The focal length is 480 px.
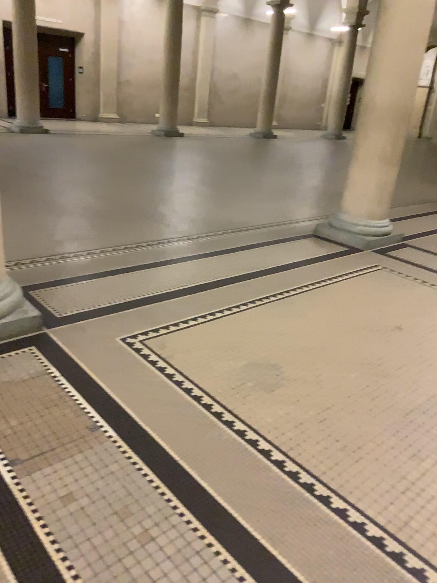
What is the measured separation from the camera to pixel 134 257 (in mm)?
4320

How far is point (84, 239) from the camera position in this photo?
462 cm

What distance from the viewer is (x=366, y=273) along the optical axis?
443cm

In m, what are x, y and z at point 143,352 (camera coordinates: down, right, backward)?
(0.39, -0.43, -2.79)

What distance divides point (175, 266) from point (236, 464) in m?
2.39

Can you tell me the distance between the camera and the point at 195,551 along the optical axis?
5.34 ft

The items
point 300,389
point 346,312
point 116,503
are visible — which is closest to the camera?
point 116,503

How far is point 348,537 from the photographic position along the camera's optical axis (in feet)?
5.73

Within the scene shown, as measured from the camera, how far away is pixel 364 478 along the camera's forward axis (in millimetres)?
2018

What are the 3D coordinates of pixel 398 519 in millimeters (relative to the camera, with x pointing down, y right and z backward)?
(890, 687, -1842)

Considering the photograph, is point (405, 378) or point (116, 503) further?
point (405, 378)

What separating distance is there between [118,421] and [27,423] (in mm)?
394

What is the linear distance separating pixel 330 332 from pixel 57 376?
177cm

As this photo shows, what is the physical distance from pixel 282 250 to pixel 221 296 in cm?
142

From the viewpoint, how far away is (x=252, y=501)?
1.85 meters

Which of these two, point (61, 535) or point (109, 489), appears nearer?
point (61, 535)

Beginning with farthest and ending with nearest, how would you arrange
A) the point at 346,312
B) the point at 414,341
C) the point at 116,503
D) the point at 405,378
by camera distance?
the point at 346,312
the point at 414,341
the point at 405,378
the point at 116,503

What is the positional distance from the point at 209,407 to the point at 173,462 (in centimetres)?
42

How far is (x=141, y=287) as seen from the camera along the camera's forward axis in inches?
146

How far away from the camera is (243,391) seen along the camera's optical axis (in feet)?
8.33

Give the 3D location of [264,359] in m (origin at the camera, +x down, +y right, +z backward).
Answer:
(0.44, 0.27, -2.86)

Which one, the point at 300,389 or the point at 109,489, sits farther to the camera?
the point at 300,389

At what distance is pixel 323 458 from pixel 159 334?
130 centimetres
